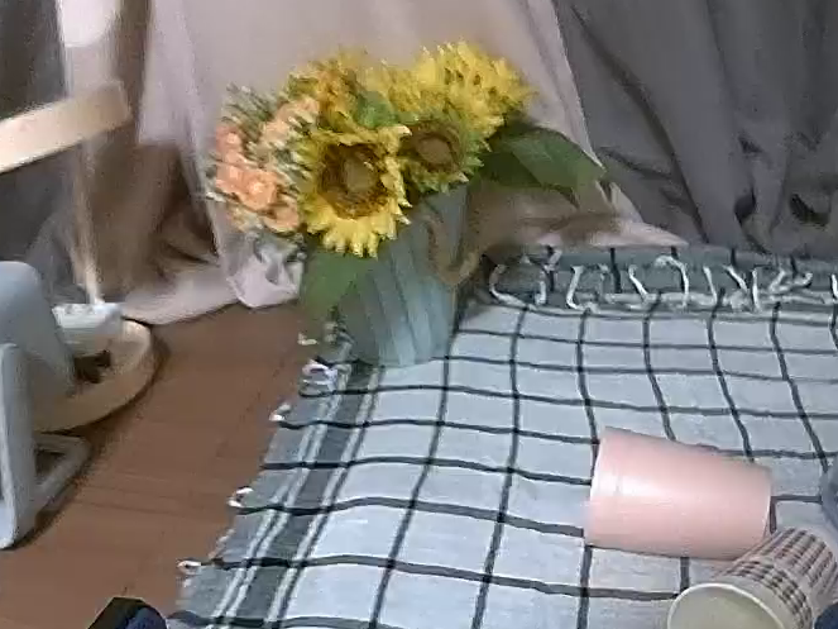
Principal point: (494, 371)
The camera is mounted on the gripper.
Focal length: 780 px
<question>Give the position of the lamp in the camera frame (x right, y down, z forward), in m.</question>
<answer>[-0.345, -0.205, 0.531]</answer>
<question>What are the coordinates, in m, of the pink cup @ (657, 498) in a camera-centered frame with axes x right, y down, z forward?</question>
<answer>[0.096, 0.066, 0.436]</answer>
